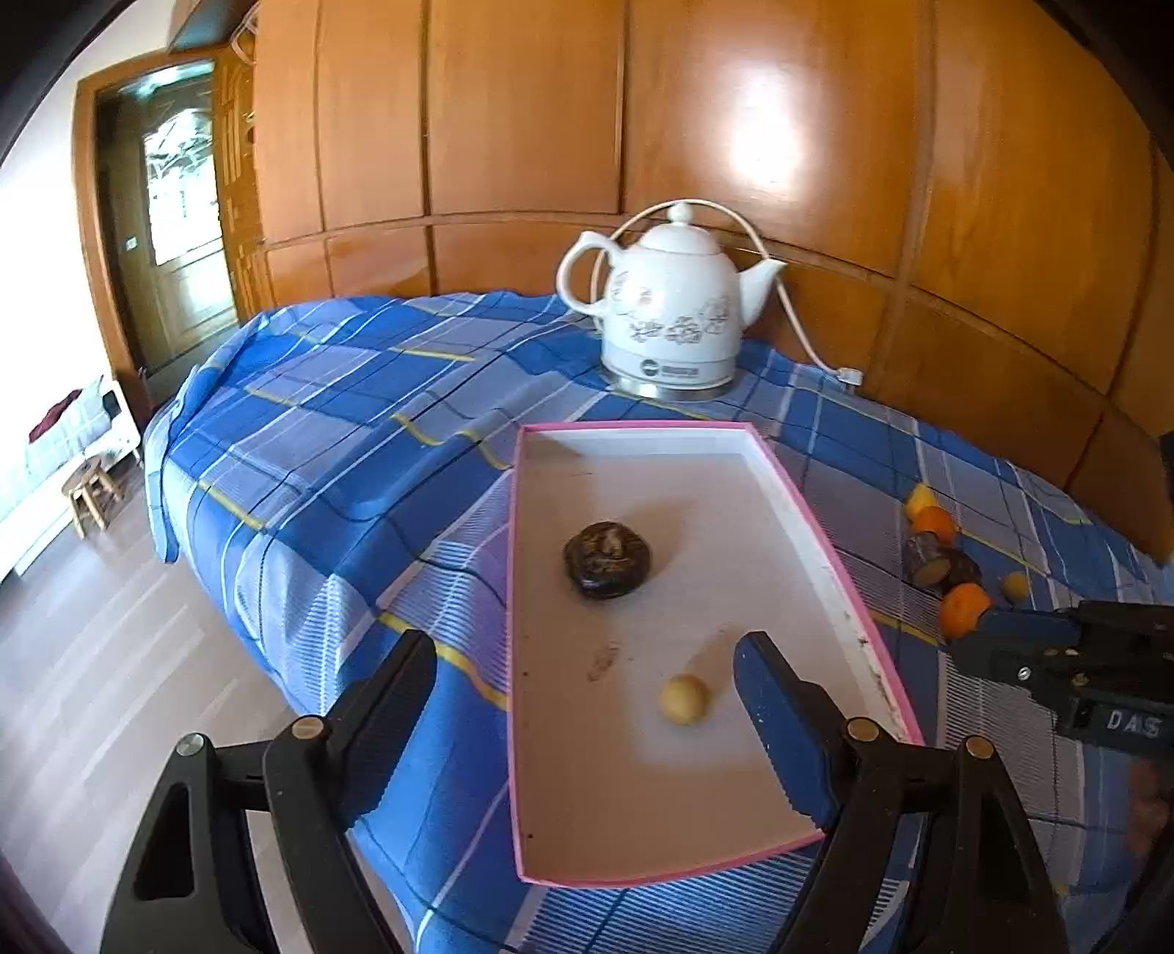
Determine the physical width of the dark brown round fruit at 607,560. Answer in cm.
4.7

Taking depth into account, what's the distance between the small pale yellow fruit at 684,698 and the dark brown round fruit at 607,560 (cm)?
8.6

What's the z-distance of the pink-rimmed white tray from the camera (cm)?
25.1

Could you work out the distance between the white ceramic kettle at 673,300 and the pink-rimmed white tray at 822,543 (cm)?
25.8

